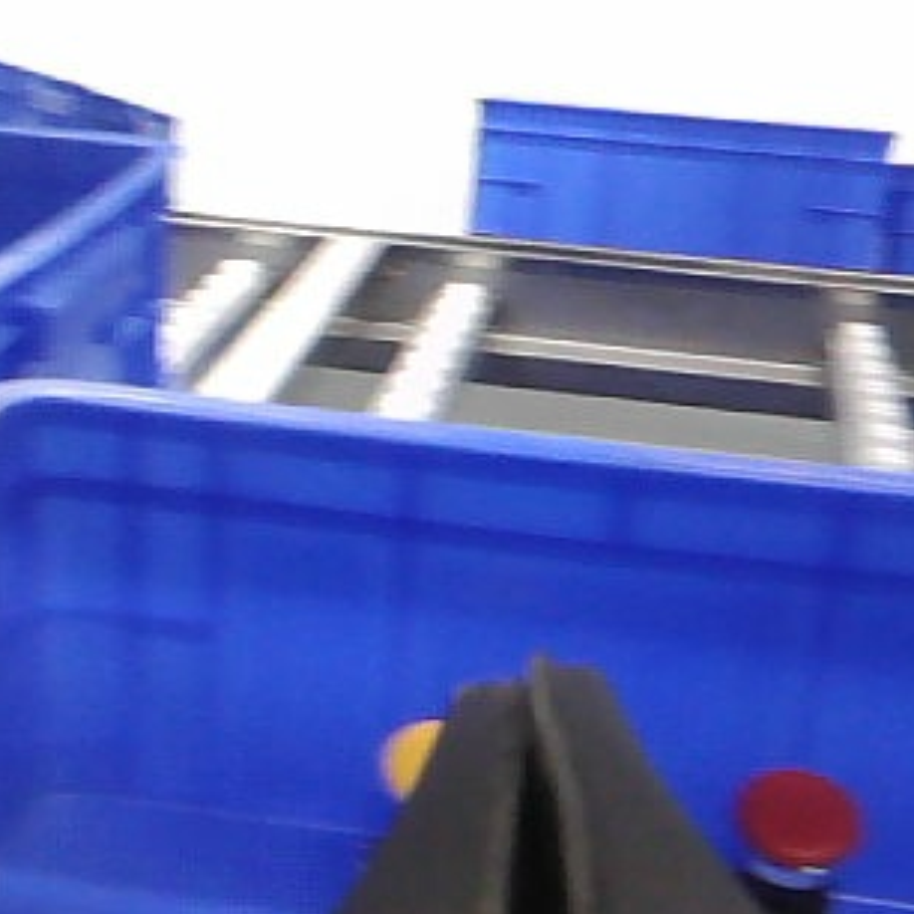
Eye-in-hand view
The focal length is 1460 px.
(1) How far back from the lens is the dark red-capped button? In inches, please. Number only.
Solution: 16.1
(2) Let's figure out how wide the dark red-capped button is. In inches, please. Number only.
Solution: 1.4
